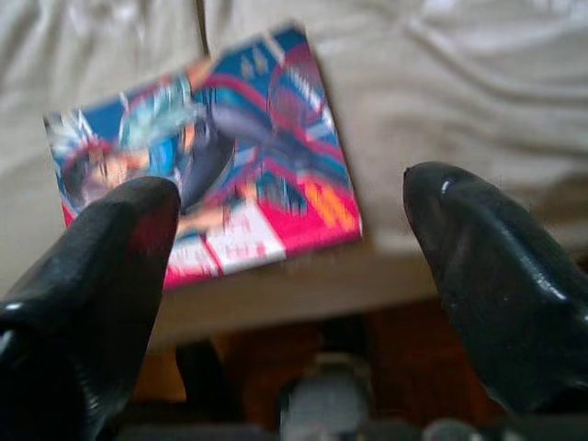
Looking at the point at (32, 144) and the point at (350, 276), what sits nearer the lens is the point at (350, 276).
Between the point at (501, 263) and the point at (78, 89), the one more in the foreground is the point at (501, 263).
The point at (375, 106) appears at a camera distance of 0.245m.
Of the point at (305, 244) and the point at (418, 170), the one nearer the lens is the point at (418, 170).
